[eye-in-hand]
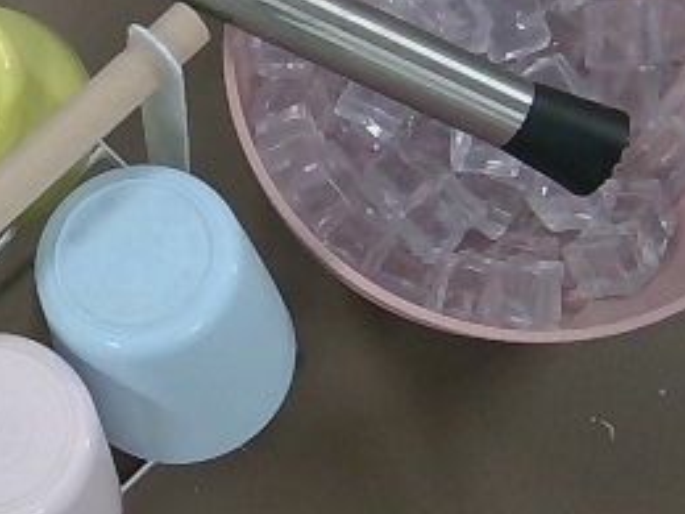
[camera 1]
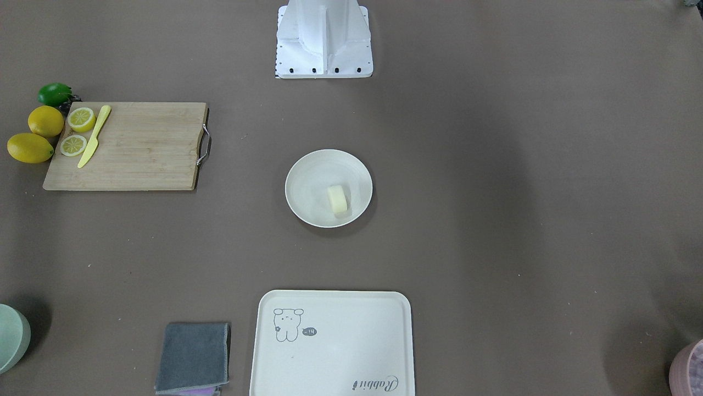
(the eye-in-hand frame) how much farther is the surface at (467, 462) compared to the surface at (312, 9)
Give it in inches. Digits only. 3.5
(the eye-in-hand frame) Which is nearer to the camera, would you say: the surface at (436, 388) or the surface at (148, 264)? surface at (148, 264)
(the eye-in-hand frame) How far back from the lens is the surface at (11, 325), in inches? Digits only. 18.5
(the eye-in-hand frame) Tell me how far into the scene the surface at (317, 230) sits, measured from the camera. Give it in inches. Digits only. 17.8
